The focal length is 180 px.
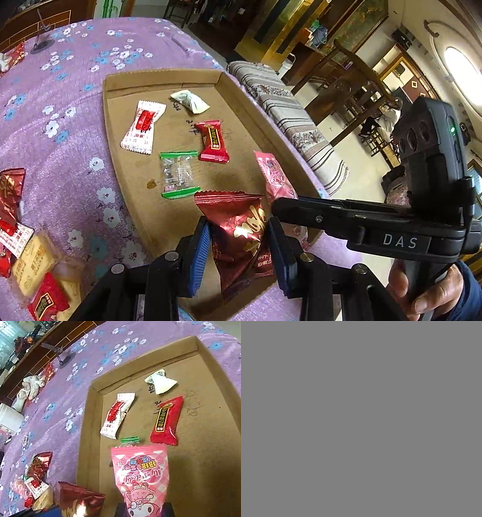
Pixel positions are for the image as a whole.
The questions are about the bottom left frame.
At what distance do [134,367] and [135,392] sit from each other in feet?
0.15

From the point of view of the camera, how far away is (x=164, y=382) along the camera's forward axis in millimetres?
249

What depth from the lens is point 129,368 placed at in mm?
308

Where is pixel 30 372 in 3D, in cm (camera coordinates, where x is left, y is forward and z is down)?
(70.6, 126.7, -39.9)

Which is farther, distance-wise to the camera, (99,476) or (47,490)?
(47,490)

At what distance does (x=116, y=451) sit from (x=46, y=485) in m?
0.24

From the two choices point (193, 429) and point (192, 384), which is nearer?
point (193, 429)

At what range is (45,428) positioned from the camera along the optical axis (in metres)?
0.44

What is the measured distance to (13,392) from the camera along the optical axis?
1376mm

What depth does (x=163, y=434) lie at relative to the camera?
0.664 feet

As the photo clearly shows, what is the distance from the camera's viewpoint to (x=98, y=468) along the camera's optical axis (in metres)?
0.26

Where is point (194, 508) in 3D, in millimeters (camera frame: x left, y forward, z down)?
(-73, 150, 86)

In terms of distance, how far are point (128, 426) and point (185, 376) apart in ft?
0.38

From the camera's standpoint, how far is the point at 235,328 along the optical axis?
1.30 metres

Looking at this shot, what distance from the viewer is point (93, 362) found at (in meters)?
0.49

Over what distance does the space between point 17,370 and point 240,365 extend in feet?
4.75

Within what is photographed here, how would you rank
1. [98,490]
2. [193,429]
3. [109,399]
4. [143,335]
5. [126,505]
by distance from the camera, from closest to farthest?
[126,505] → [193,429] → [98,490] → [109,399] → [143,335]

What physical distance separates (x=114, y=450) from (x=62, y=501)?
63 millimetres

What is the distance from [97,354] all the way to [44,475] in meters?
0.36

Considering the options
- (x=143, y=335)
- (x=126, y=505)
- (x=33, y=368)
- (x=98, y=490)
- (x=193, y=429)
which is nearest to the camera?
(x=126, y=505)

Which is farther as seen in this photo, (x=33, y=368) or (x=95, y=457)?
(x=33, y=368)

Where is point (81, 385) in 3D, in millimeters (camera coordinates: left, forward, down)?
(97, 441, -85)

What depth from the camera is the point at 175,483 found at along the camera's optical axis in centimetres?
17.7
